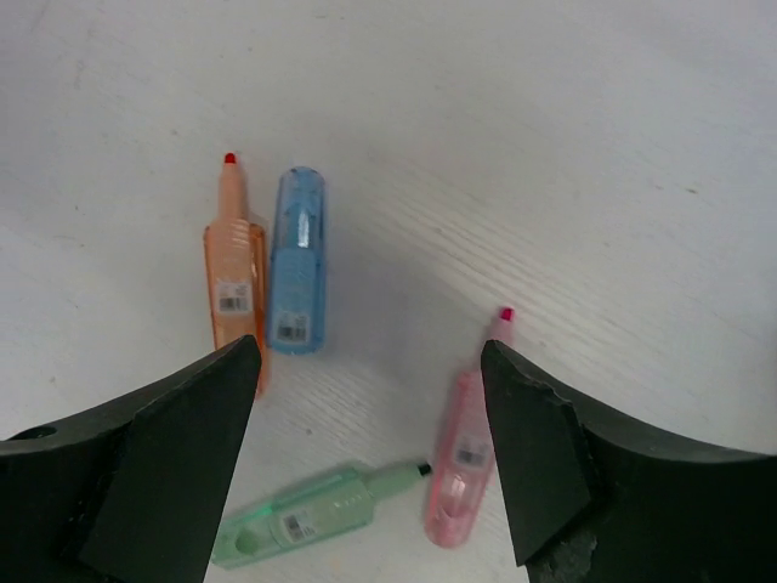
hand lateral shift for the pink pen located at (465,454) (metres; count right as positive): 0.041
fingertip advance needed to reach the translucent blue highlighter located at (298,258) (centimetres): 6.7
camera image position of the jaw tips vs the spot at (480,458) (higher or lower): higher
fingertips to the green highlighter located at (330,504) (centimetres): 11.0
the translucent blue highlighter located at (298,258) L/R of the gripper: left
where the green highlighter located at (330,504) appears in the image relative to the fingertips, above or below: below
